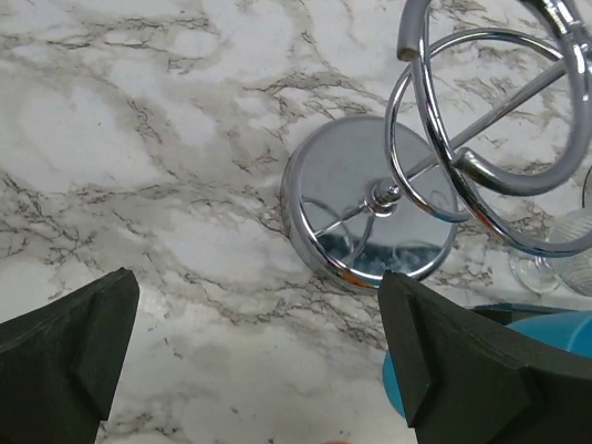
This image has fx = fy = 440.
- Can you tell how far point (249,143) is from the camera?
A. 34cm
B. 53cm
C. 23cm
D. 15cm
- A
- Can you tell how far point (277,369) is from the camera?
A. 31cm
B. 22cm
C. 44cm
D. 15cm
- A
- Can you tell how far point (213,241) is from the camera?
A. 8cm
B. 15cm
C. 32cm
- C
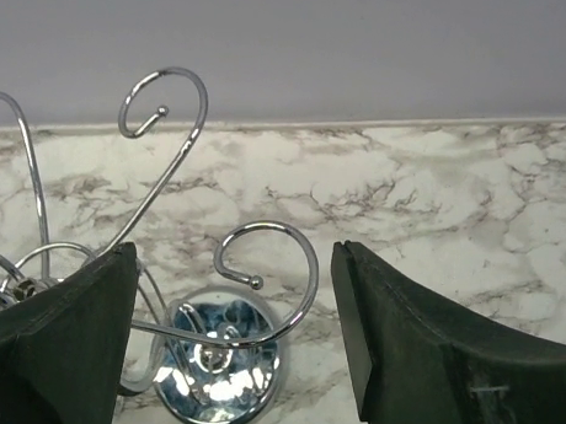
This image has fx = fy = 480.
- Can you tell how far point (332,197) is from the camera?
A. 16cm
B. 105cm
C. 57cm
D. 30cm
- C
- Can you tell how far point (234,33) is from the camera?
A. 48cm
B. 22cm
- A
- Can you tell how far point (16,252) is from the camera?
A. 60cm
B. 36cm
- A
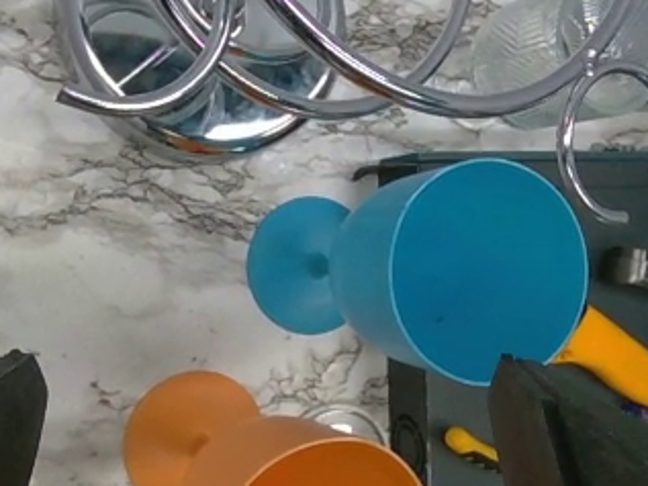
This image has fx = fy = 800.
- Can you tell how far point (90,372) is from the camera?
A. 96cm
B. 39cm
C. 61cm
D. 149cm
- B
- Can you tell how far point (50,5) is from the camera?
A. 134cm
B. 72cm
C. 251cm
D. 38cm
- D
- Can you tell how far point (328,374) is from the camera?
A. 9cm
B. 20cm
C. 4cm
D. 44cm
- D
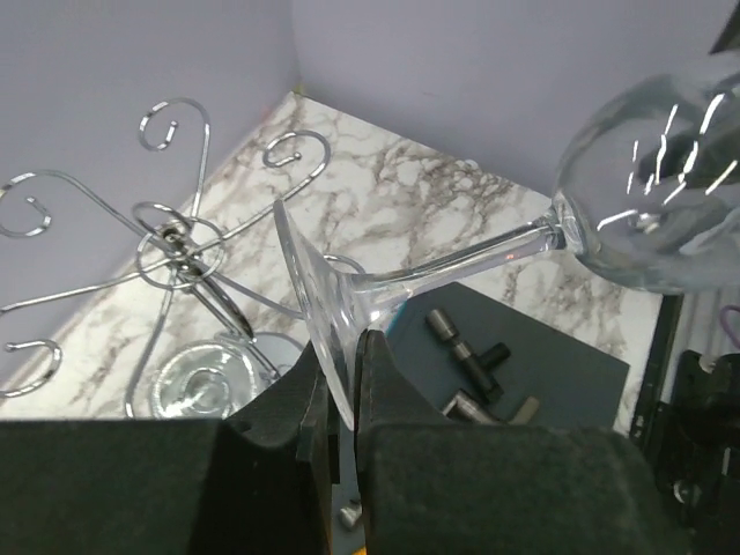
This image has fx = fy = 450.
- Can you tell how far point (176,399) is from the camera?
A. 24cm
B. 13cm
- A
- Can you tell how far point (261,186) is from the camera?
A. 38cm
B. 74cm
C. 144cm
- B
- Can you tell how far point (680,261) is from the camera?
A. 4cm
B. 7cm
C. 12cm
D. 20cm
- C
